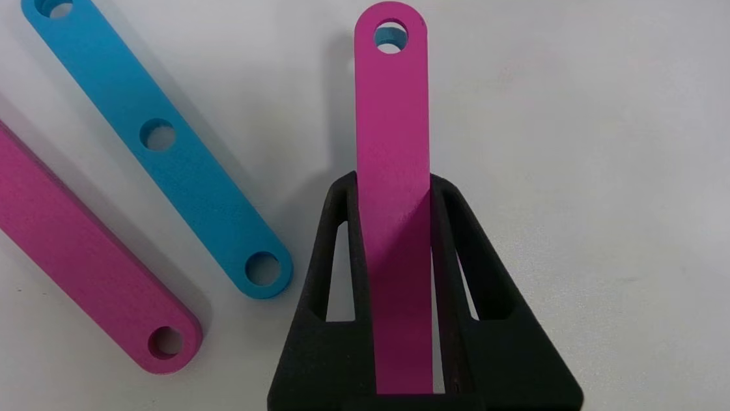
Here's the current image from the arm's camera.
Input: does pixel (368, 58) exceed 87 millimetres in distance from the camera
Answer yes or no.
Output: Yes
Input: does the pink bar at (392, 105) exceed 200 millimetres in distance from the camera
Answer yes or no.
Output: No
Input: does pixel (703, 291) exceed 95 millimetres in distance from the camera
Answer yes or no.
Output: Yes
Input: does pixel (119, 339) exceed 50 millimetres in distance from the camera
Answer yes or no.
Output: Yes
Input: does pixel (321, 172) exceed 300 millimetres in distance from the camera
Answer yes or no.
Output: No
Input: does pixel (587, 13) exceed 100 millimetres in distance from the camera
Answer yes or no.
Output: Yes
